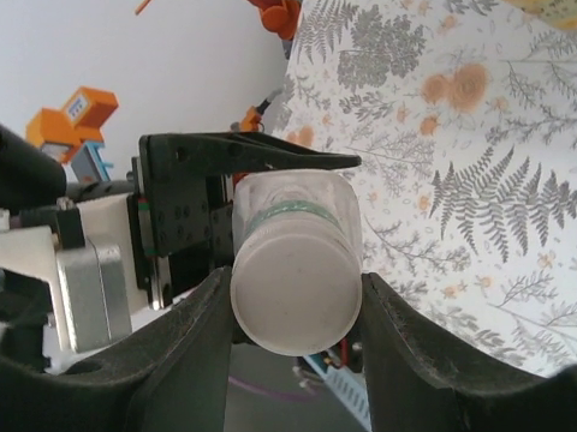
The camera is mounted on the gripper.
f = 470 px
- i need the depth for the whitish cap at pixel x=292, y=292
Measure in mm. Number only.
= 138
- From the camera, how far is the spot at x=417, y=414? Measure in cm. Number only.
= 7.7
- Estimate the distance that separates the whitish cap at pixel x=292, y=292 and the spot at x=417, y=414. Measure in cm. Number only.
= 6.5
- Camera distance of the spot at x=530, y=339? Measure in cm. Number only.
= 37.9
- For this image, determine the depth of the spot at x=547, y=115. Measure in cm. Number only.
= 38.1
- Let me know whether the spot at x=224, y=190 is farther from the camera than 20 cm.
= Yes
